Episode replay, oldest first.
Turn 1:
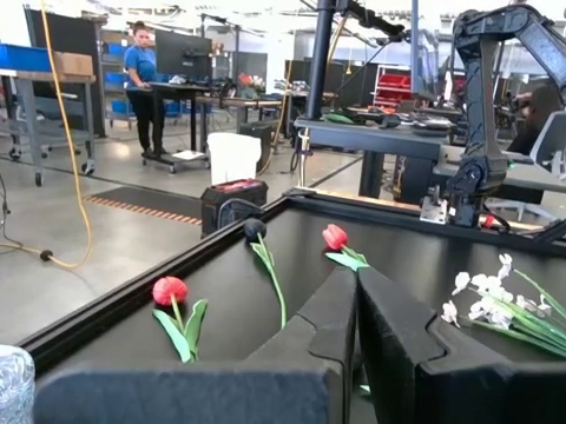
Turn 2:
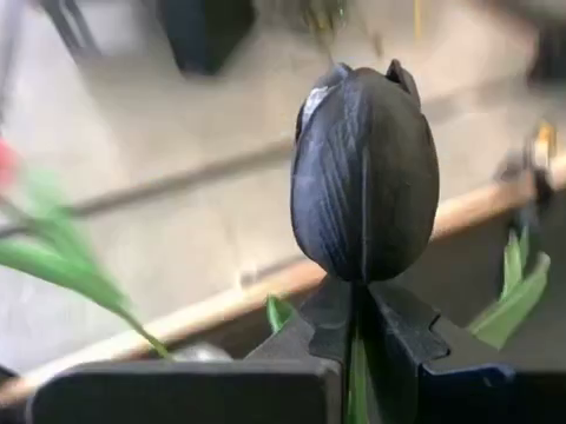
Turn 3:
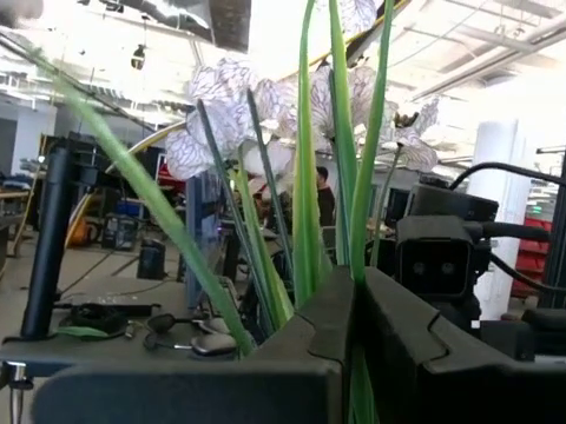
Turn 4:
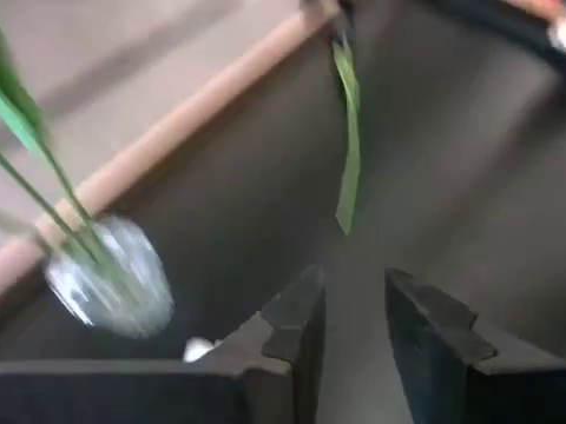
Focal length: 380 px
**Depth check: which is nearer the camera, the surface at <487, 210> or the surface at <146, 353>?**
surface at <146, 353>

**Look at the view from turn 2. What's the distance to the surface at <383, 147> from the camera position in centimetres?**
8.2

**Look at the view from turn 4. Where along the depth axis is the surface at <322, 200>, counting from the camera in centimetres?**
41.1

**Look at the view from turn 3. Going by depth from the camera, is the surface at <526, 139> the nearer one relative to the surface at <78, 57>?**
yes

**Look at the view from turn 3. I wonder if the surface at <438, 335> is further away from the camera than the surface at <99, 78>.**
no

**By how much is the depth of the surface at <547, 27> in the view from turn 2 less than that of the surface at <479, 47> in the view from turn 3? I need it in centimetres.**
179.5

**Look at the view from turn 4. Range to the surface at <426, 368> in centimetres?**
7.3

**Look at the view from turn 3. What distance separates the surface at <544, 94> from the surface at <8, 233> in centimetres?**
565.9

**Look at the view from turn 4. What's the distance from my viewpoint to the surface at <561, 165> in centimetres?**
45.0

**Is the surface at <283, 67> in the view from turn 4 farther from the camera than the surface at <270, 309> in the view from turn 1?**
yes

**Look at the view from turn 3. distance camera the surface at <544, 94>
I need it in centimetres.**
378.7

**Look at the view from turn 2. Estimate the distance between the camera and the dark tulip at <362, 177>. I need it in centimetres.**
8.3

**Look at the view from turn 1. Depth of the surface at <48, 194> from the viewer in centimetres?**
350.6

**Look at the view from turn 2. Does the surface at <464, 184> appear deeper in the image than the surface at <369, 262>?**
yes

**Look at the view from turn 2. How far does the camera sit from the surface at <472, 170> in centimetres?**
167.8

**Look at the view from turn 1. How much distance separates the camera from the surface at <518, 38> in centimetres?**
57.9

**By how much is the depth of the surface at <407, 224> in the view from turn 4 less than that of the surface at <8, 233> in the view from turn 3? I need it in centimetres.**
362.0

